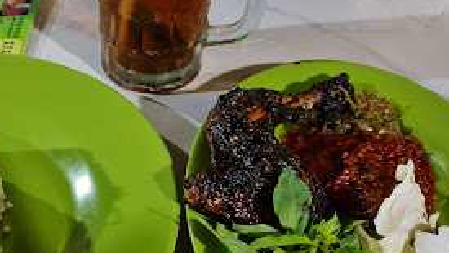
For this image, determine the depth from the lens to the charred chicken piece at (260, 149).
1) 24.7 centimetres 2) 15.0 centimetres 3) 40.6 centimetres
3

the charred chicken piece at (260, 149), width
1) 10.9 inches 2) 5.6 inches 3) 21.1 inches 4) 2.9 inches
4

